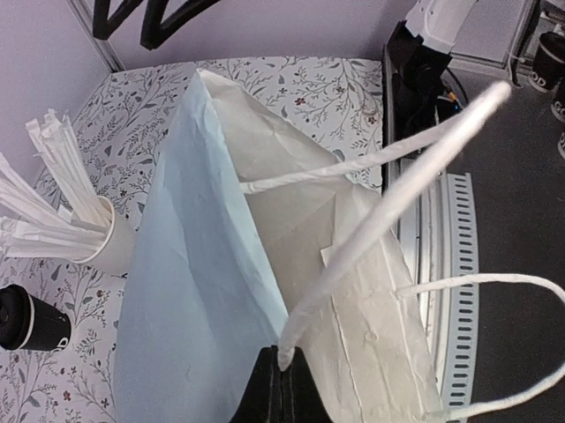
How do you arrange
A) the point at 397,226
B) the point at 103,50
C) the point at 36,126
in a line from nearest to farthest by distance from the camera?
the point at 36,126 → the point at 397,226 → the point at 103,50

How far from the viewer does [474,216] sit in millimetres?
349

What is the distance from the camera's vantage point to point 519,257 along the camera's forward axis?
309mm

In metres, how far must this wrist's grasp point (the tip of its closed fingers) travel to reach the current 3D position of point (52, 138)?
0.295

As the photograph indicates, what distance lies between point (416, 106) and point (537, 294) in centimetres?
31.7

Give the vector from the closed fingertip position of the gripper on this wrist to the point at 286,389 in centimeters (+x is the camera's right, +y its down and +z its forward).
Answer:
(0.1, -0.3, -2.3)

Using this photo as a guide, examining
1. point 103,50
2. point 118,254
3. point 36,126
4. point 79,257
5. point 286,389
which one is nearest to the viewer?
point 286,389

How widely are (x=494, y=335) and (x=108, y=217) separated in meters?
0.489

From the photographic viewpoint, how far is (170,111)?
0.546 meters

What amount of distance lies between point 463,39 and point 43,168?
98.7 centimetres

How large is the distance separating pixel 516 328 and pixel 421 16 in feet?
1.322

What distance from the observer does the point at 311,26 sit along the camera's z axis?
1.822 ft

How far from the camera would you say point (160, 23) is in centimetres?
16.9

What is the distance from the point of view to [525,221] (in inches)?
12.96

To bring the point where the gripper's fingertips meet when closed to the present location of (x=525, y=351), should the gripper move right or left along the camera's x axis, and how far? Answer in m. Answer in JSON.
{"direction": "right", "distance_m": 0.299}

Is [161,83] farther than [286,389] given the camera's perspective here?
Yes

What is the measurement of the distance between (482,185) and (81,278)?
0.624 metres

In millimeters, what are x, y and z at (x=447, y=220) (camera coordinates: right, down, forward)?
(220, 18, 355)

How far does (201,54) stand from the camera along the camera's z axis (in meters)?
0.671

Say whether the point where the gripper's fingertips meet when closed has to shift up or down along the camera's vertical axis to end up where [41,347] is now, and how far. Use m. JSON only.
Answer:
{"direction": "down", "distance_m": 0.139}

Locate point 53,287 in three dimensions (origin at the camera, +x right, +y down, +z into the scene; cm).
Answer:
(-38.1, 13.5, 39.5)

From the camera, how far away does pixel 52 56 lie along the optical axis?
0.524 m

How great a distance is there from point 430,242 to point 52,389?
0.588 m

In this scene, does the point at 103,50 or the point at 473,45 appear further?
the point at 103,50

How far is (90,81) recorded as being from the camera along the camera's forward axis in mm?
666

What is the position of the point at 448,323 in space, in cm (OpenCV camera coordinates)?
(19.5, 13.5, 29.4)

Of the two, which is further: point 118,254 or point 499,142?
point 499,142
